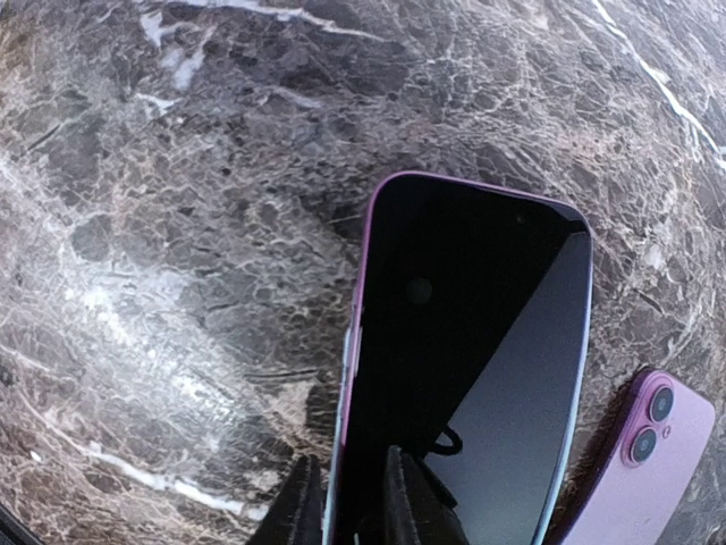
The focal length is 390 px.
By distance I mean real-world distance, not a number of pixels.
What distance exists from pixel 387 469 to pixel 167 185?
104 millimetres

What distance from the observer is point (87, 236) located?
0.109 metres

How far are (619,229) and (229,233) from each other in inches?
5.56

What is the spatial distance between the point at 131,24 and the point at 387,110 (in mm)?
106

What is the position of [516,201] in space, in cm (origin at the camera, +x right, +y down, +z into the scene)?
(4.7, -2.1, 10.4)

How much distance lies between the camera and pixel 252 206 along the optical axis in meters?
0.114

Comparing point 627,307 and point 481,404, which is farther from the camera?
point 627,307

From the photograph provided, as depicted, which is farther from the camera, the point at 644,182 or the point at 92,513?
the point at 644,182

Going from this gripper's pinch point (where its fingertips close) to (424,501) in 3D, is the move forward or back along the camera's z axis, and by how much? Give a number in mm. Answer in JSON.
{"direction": "back", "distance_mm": 24}

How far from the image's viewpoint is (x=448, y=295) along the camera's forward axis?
0.336 ft

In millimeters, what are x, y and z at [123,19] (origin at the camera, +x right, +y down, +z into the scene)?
(-90, -100, 112)

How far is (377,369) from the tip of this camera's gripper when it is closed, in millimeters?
28

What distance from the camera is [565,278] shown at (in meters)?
0.105

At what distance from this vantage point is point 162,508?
0.107 meters

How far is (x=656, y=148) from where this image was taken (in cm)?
13.0

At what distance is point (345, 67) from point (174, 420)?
128 mm

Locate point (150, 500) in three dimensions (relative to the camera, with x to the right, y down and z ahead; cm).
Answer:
(-7.0, 7.8, 10.6)

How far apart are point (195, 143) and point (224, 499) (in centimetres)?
11.6

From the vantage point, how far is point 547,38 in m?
0.127

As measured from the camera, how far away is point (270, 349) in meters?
0.113

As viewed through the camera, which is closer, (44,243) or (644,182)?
(44,243)

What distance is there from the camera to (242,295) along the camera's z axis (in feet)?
0.370

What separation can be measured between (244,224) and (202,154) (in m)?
0.027

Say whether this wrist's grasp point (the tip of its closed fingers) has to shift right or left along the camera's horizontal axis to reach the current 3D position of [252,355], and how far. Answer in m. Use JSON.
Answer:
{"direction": "left", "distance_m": 0.030}

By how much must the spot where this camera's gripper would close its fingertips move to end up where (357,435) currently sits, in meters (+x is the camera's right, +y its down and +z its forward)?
(0.001, -0.008, 0.006)
